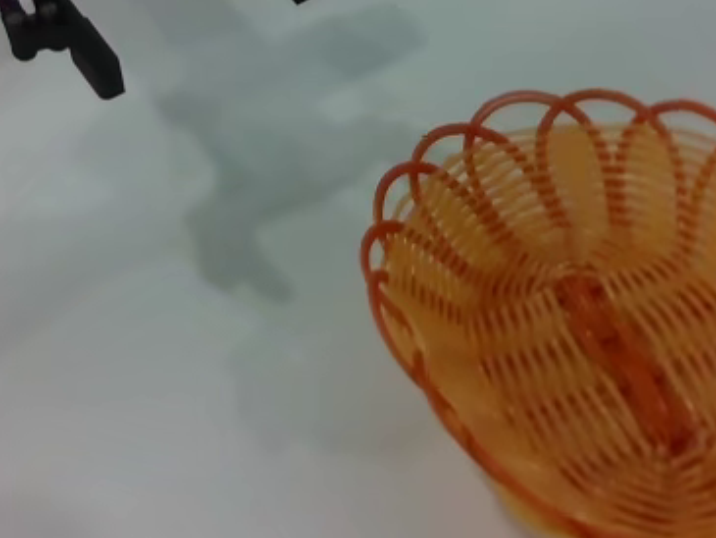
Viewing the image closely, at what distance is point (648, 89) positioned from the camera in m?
0.491

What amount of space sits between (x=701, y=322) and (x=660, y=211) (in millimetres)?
43

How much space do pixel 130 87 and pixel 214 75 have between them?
0.041 m

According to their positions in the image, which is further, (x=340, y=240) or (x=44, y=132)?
(x=44, y=132)

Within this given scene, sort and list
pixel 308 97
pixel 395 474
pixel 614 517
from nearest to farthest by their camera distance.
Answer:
1. pixel 614 517
2. pixel 395 474
3. pixel 308 97

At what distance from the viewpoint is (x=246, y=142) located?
1.703 feet

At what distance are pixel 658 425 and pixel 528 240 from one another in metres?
0.087

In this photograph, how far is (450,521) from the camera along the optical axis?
350mm

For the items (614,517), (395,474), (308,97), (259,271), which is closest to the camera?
(614,517)

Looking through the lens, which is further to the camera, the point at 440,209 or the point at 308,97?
the point at 308,97

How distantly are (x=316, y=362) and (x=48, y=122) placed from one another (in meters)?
0.222

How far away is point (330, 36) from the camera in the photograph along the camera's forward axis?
571 millimetres

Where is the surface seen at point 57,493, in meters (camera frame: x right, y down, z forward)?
(-0.095, 0.071, 0.389)

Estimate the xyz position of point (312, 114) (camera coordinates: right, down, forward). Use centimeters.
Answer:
(-2.0, -6.8, 52.5)

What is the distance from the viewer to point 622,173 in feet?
1.273

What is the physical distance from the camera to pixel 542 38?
1.760ft

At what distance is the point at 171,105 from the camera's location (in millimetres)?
553

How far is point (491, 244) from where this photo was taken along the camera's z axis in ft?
1.293

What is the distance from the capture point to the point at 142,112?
1.809 feet

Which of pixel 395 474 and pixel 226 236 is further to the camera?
pixel 226 236

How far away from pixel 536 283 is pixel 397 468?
0.075 m

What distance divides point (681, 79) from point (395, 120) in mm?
123

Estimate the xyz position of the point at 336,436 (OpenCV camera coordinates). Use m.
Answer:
(-0.007, 0.054, 0.383)
